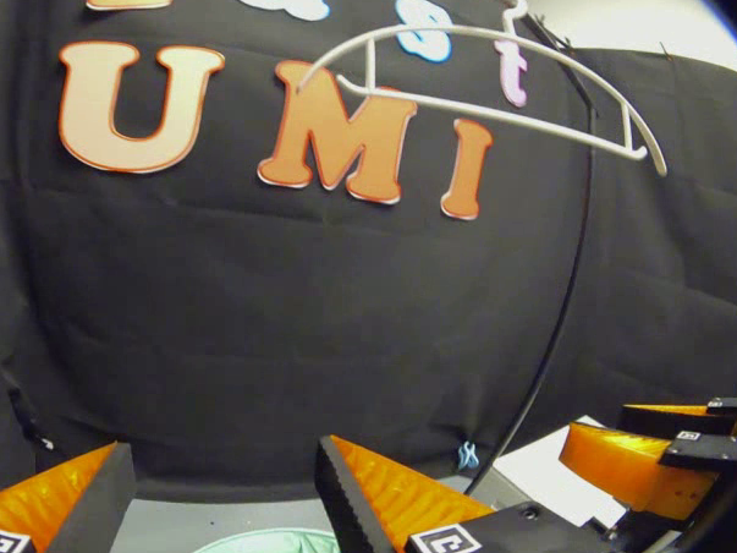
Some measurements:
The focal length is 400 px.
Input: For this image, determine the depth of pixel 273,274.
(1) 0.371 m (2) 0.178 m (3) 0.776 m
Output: (3) 0.776 m
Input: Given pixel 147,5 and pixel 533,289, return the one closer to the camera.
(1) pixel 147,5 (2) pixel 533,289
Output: (1) pixel 147,5
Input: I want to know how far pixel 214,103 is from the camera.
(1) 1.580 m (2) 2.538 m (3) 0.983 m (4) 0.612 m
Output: (4) 0.612 m
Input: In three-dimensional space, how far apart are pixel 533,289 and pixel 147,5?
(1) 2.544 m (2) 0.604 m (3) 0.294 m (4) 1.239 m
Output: (4) 1.239 m
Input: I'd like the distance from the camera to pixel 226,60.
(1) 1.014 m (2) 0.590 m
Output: (2) 0.590 m
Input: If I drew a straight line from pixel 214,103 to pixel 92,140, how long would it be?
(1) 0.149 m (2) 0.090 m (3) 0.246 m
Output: (3) 0.246 m
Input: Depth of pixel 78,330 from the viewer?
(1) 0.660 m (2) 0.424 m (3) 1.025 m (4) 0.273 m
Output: (1) 0.660 m
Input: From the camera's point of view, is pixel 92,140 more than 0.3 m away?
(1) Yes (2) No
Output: (1) Yes
